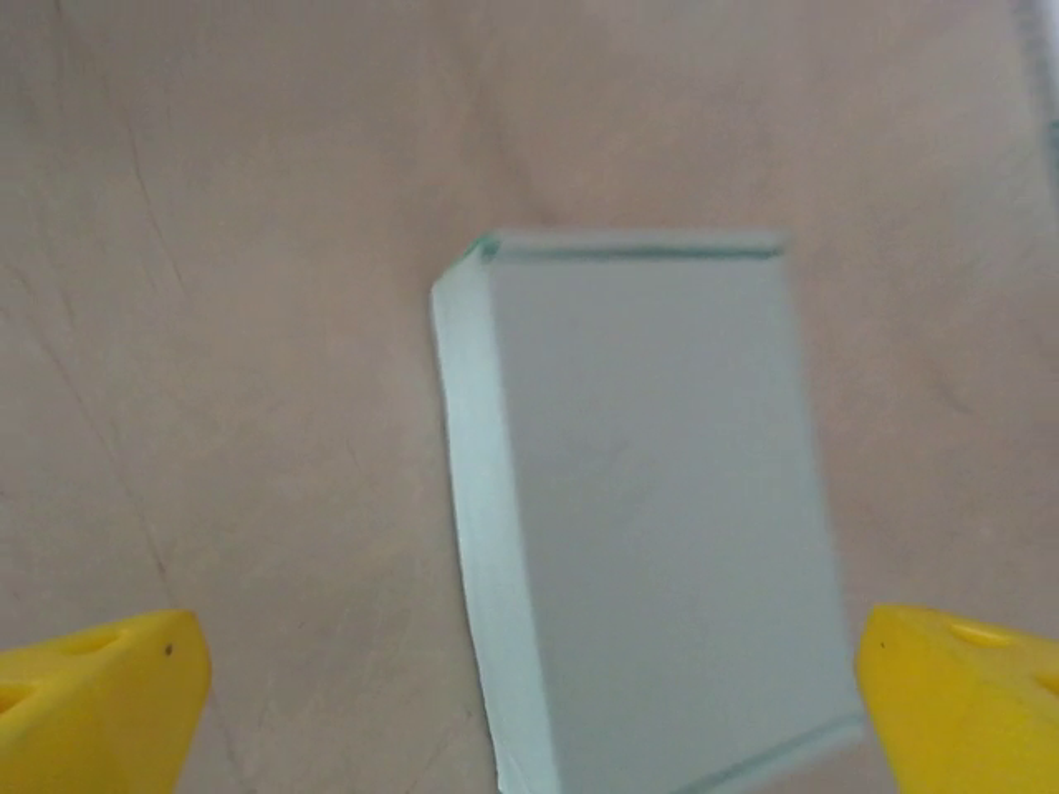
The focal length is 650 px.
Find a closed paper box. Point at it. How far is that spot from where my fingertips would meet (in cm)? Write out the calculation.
Where the fingertips would meet: at (532, 644), depth ≈ 9.3 cm
Closed paper box: at (646, 498), depth ≈ 17.1 cm
Ahead = object depth − fingertip depth = 17.1 − 9.3 = 7.8 cm
Right of the fingertips ≈ 3.1 cm
Down from the fingertips ≈ -0.9 cm
Straight-line distance = √(ahead² + right² + down²) = √(7.8² + 3.1² + (-0.9)²) = 8.4 cm
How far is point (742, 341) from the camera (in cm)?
19.2
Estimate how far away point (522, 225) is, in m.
0.214
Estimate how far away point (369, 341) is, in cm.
18.8
